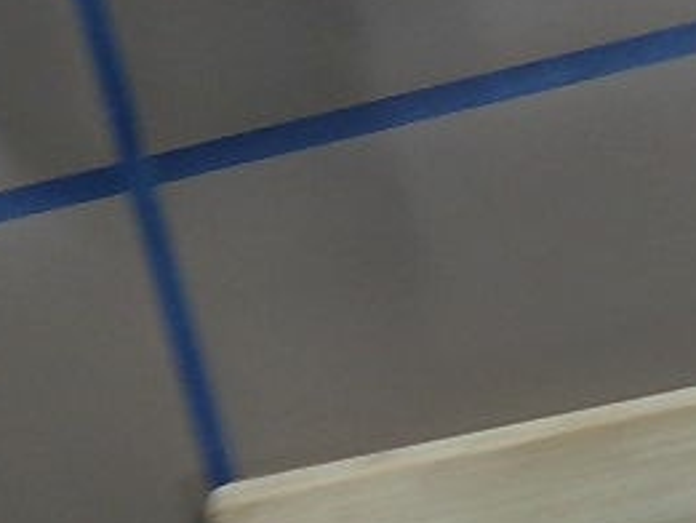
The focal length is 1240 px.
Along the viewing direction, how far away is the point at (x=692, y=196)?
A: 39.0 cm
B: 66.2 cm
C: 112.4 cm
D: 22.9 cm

A

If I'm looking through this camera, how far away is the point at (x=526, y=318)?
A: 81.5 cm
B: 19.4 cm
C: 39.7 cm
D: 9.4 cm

C

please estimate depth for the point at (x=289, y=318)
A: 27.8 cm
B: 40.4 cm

B

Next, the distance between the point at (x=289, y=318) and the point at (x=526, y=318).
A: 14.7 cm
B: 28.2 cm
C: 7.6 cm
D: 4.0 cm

C

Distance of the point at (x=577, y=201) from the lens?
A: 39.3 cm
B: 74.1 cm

A

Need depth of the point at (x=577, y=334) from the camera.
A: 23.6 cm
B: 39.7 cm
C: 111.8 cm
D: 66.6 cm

B

